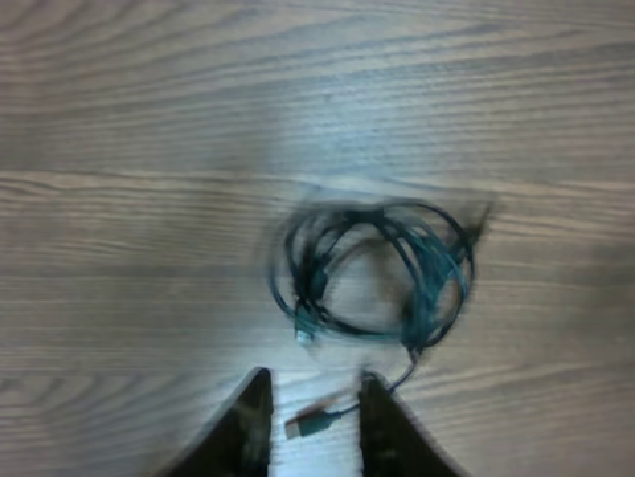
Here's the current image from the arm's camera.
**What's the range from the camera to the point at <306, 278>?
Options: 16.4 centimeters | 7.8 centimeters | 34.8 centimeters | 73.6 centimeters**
34.8 centimeters

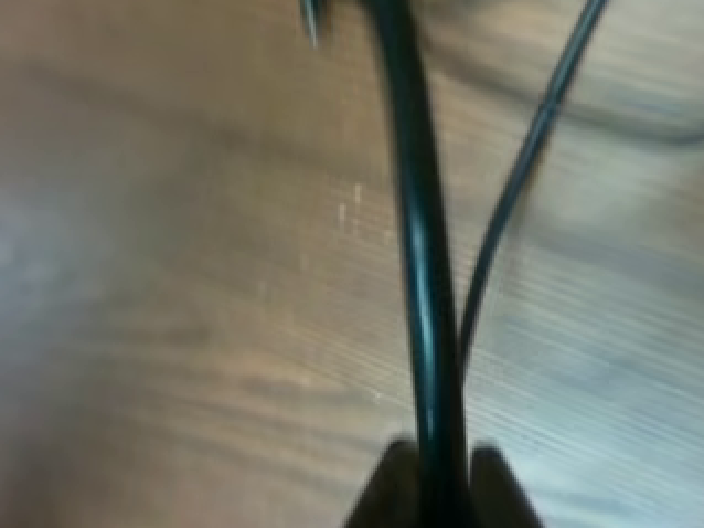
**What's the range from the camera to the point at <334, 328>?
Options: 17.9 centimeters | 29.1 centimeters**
29.1 centimeters

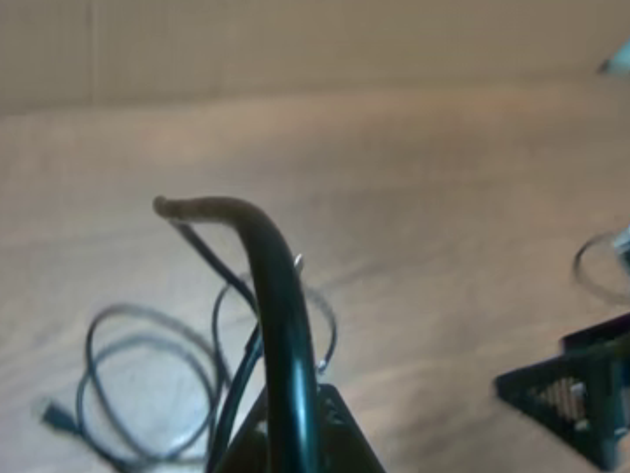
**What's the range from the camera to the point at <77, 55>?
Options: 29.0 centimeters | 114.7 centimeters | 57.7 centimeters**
57.7 centimeters

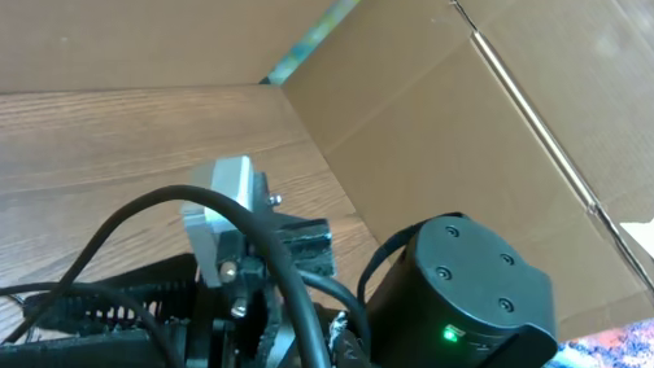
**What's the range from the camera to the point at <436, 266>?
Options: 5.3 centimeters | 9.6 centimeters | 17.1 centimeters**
17.1 centimeters

